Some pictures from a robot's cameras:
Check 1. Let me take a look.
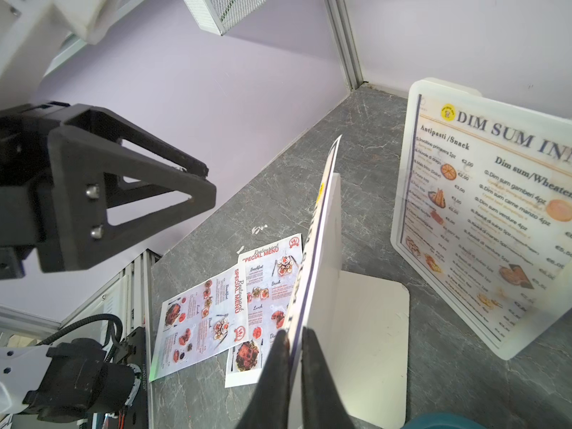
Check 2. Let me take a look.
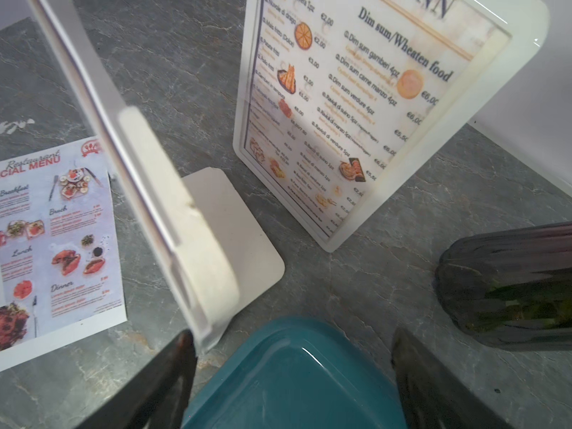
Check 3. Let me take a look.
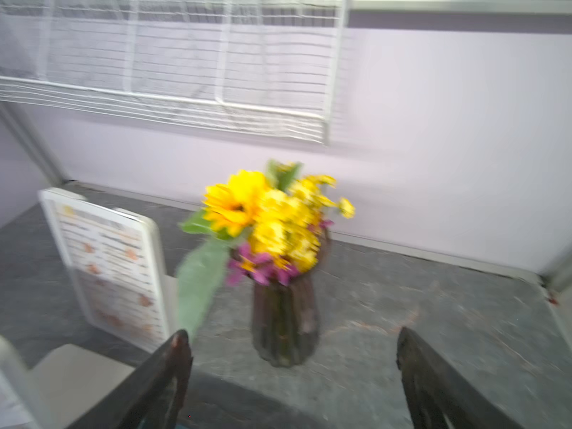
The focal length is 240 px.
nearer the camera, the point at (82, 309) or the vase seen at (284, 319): vase seen at (284, 319)
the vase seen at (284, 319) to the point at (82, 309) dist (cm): 36.8
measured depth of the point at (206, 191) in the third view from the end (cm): 16.2
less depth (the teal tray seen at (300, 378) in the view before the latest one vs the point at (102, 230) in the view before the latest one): teal tray seen at (300, 378) in the view before the latest one
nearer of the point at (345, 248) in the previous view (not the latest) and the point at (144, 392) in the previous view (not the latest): point at (144, 392) in the previous view (not the latest)
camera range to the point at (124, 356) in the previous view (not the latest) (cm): 22.9
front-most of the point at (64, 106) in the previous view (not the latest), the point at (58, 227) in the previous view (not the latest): point at (58, 227) in the previous view (not the latest)
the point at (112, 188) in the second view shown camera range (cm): 27.8
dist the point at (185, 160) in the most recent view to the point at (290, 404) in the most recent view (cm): 45.7
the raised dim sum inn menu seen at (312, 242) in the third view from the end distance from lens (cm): 12.3
